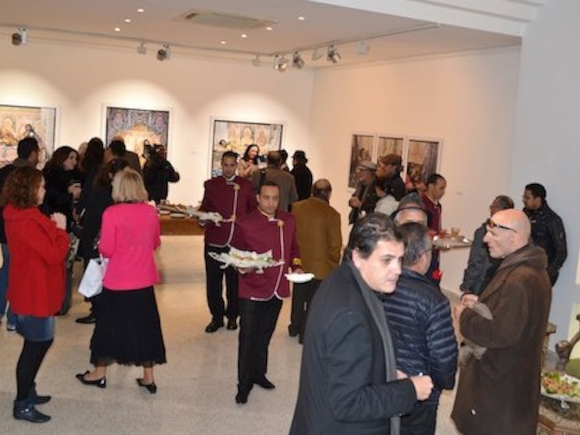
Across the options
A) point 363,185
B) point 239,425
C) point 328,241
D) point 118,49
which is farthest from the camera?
point 118,49

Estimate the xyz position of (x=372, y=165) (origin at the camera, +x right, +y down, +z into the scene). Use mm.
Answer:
(1042, -657, 8786)

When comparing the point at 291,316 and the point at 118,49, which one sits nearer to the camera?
the point at 291,316

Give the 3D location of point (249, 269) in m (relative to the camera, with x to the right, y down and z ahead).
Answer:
(-0.30, 0.38, 5.24)

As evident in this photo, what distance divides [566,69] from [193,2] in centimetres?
408

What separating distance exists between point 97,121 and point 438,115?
652 cm

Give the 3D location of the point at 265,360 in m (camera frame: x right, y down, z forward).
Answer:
(-0.20, 1.19, 5.84)

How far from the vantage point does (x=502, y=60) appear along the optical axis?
9.15 meters

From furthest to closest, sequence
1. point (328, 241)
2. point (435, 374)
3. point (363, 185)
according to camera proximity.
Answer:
point (363, 185) → point (328, 241) → point (435, 374)

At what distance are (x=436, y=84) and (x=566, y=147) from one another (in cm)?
365

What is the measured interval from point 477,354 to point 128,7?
639 centimetres

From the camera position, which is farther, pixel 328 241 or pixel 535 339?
pixel 328 241

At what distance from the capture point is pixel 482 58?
954 cm

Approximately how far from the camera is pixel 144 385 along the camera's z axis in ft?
19.0

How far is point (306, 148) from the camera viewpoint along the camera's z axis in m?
15.0

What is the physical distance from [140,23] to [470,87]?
15.3 ft

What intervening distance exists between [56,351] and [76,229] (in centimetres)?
122

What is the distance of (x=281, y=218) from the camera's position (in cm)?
548

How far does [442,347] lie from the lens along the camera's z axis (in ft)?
10.5

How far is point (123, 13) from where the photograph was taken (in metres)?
8.97

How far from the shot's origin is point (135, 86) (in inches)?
532

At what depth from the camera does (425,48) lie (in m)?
9.99

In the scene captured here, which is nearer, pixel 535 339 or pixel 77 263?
pixel 535 339
